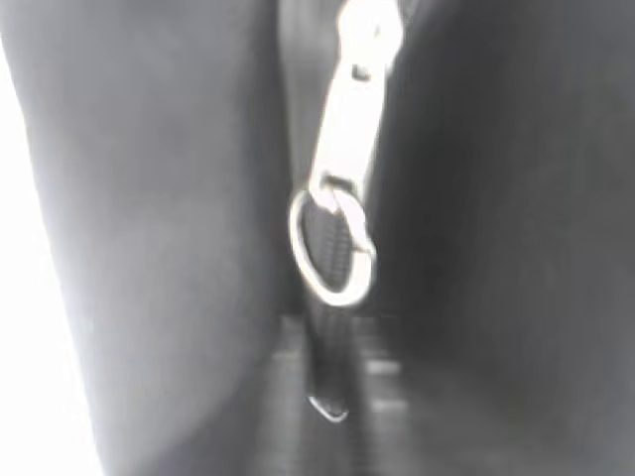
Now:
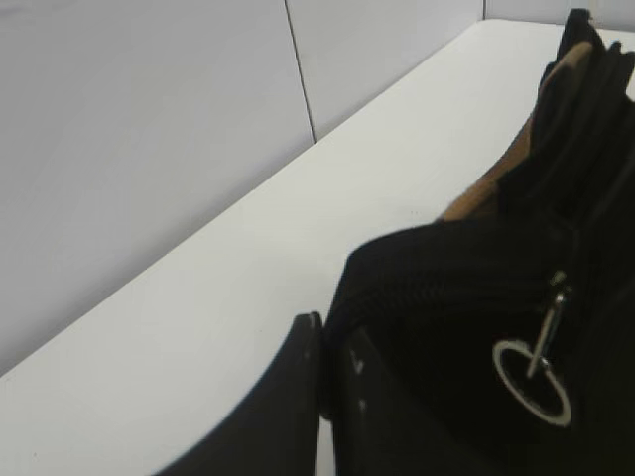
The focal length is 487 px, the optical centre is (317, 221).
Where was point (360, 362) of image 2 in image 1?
on the gripper
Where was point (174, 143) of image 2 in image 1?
out of view
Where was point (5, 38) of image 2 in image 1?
out of view
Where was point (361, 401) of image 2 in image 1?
on the gripper
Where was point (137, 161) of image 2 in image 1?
out of view
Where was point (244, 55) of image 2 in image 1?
out of view
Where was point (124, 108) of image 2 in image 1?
out of view
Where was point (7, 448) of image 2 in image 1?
out of view
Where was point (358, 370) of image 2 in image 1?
on the gripper
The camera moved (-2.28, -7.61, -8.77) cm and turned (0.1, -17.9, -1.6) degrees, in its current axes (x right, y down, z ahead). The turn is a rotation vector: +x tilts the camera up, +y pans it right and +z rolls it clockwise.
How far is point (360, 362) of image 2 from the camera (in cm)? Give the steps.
Same point in image 1: it moves with the camera, so can't triangulate
Depth ≈ 9.2 cm
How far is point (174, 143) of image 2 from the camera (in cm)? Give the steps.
Same point in image 1: out of view, so can't triangulate
Depth ≈ 44.3 cm
